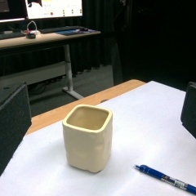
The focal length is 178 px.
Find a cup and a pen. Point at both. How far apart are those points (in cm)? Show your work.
Cup: pixel (87, 135), depth ≈ 30.2 cm
Pen: pixel (173, 180), depth ≈ 32.2 cm
Offset across the image ≈ 17.8 cm
Depth offset = 32.2 − 30.2 = 2.0 cm
Straight-line distance = √(offset across the image² + depth offset²) = √(17.8² + 2.0²) = 17.9 cm
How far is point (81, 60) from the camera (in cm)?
260.4
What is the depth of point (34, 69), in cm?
179.0
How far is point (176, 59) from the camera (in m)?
1.092
